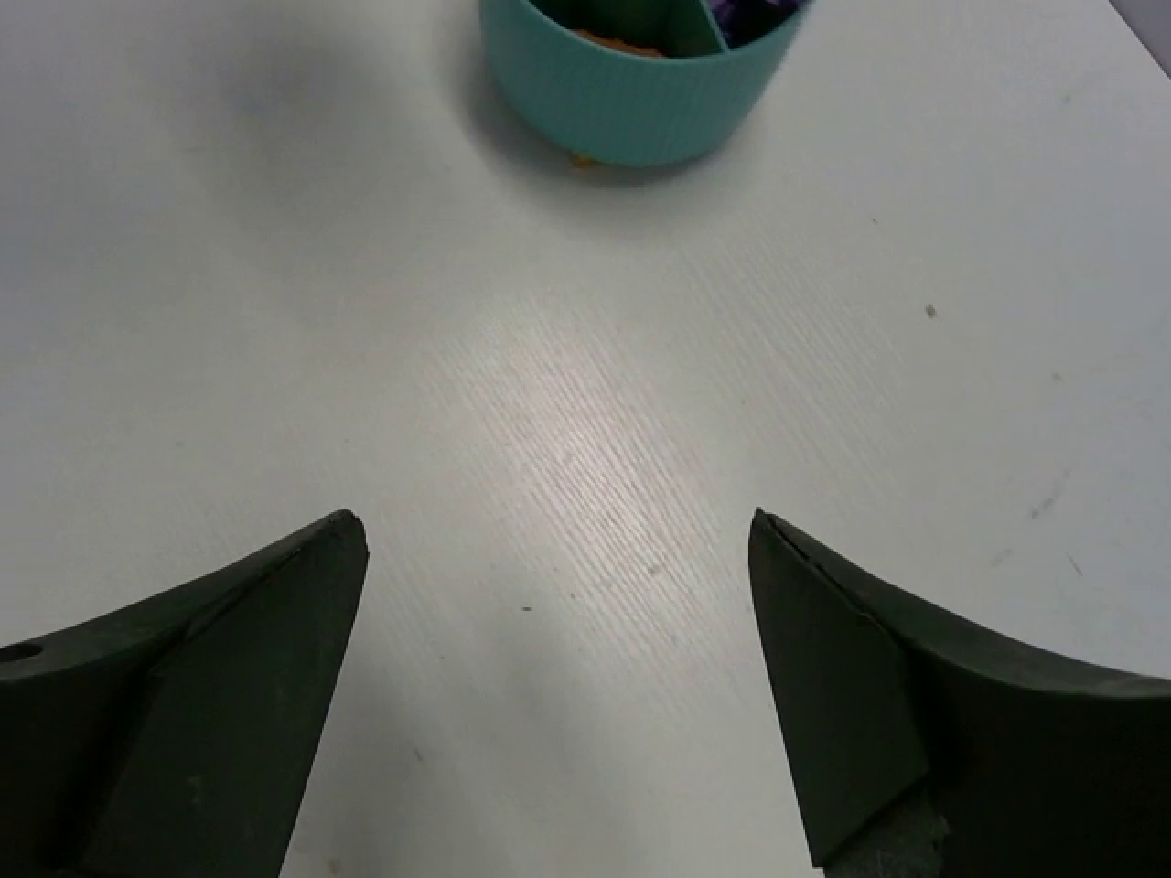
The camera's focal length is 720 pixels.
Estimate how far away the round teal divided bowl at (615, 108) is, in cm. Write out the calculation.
Actual span ≈ 11.9 cm
Edges: (496, 78), (761, 93)
Span in the image = sqrt((761 - 496)^2 + (93 - 78)^2) = 265 px
Depth = focal length * actual span / span in the image = 720 * 11.9 / 265 = 32.3 cm
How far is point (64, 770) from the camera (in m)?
0.065
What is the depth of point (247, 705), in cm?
10.0
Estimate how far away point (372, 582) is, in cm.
31.2
